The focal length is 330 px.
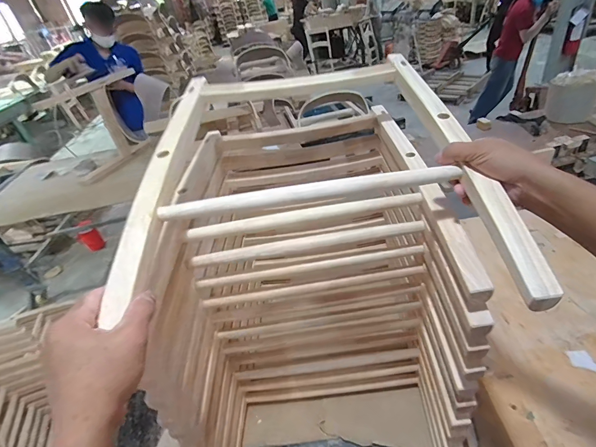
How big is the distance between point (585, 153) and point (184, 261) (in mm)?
1614

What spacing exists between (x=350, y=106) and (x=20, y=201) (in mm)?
2238

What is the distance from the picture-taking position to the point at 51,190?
2291 mm

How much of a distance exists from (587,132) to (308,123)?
167.9 centimetres

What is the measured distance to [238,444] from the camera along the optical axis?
0.720 m

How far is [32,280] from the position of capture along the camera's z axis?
2383mm

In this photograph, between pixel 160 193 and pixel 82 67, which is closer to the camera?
pixel 160 193

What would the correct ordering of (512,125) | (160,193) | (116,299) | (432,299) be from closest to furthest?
(116,299), (160,193), (432,299), (512,125)

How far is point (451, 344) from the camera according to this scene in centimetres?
48.5

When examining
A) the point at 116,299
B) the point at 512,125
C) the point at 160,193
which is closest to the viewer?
the point at 116,299

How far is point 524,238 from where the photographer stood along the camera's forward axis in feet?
1.074

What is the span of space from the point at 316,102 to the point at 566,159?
5.060 feet

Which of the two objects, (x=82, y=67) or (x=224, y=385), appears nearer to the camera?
(x=224, y=385)

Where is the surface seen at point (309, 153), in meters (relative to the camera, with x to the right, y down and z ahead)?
(0.034, -0.181, 0.860)

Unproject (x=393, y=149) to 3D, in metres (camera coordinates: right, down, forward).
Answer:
(0.198, -0.152, 0.666)

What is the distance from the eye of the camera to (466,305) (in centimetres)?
40.3

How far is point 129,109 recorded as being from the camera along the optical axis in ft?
8.352

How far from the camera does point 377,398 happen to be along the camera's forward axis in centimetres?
79.9

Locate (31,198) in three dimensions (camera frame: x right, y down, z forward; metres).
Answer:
(-1.621, -0.159, 2.248)

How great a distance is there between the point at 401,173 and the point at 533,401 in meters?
0.563

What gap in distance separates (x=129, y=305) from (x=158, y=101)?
2.180m

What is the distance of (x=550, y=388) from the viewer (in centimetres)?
62.5

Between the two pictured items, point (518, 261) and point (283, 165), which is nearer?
point (518, 261)
